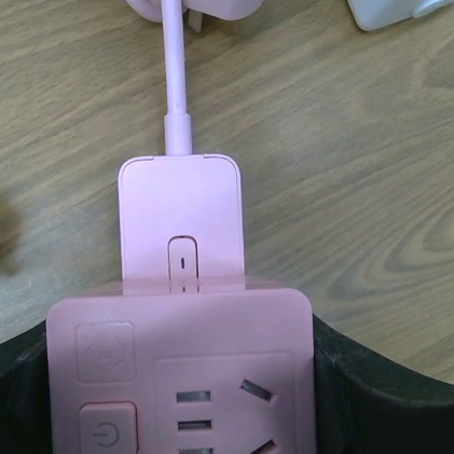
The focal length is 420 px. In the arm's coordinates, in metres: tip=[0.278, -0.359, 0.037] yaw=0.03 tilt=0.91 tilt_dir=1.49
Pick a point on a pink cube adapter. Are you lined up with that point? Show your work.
Pink cube adapter: at (181, 362)
Where the gripper would land, going straight down: (188, 304)
Offset right in the image ≈ -0.007 m
Offset up in the image ≈ -0.007 m
Image right, in the arm's axes = (cos(yaw), sin(yaw)) = (cos(0.03), sin(0.03)) = (1.000, 0.030)
Image up, in the arm's axes = (-sin(yaw), cos(yaw)) = (-0.030, 1.000)
Move = offset right × image right + offset up × image up = -0.007 × (1.000, 0.030) + (-0.007) × (-0.030, 1.000) = (-0.007, -0.007) m
Goal = tip + move = (0.278, -0.359) + (-0.007, -0.007) = (0.271, -0.366) m
Length of the move = √((-0.007)² + (-0.007)²) = 0.010 m
Lined up (within 0.02 m)? 0.010 < 0.02, so yes
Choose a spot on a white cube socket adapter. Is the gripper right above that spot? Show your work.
White cube socket adapter: at (375, 10)
Where the gripper would land, going straight down: (188, 304)
Offset right in the image ≈ 0.083 m
Offset up in the image ≈ 0.122 m
Image right, in the arm's axes = (cos(yaw), sin(yaw)) = (cos(0.03), sin(0.03)) = (1.000, 0.030)
Image up, in the arm's axes = (-sin(yaw), cos(yaw)) = (-0.030, 1.000)
Move = offset right × image right + offset up × image up = 0.083 × (1.000, 0.030) + 0.122 × (-0.030, 1.000) = (0.079, 0.124) m
Goal = tip + move = (0.278, -0.359) + (0.079, 0.124) = (0.357, -0.235) m
Length of the move = √(0.079² + 0.124²) = 0.147 m
Lined up (within 0.02 m)? 0.147 ≥ 0.02, so no
